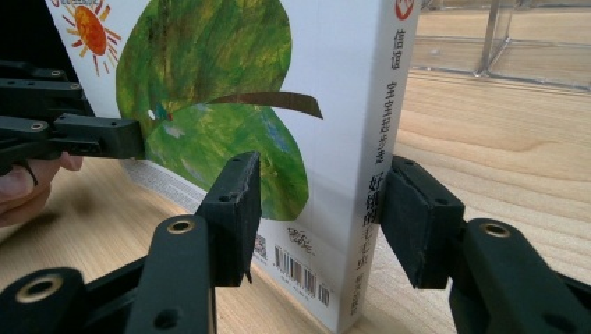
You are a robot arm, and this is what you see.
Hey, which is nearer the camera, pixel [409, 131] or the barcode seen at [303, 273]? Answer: Looking at pixel [409, 131] and the barcode seen at [303, 273], the camera sits closer to the barcode seen at [303, 273].
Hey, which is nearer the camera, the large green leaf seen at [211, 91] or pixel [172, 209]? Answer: Looking at the large green leaf seen at [211, 91] and pixel [172, 209], the camera sits closer to the large green leaf seen at [211, 91].
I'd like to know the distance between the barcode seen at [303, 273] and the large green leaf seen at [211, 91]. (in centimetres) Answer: The direct distance between the barcode seen at [303, 273] and the large green leaf seen at [211, 91] works out to 7 centimetres.
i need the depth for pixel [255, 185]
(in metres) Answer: The estimated depth of pixel [255, 185] from the camera is 0.09 metres.
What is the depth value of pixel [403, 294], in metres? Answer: Relative to the camera, pixel [403, 294] sits at a depth of 0.13 metres.
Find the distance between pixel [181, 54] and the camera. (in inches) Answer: In this image, the depth of pixel [181, 54] is roughly 4 inches.
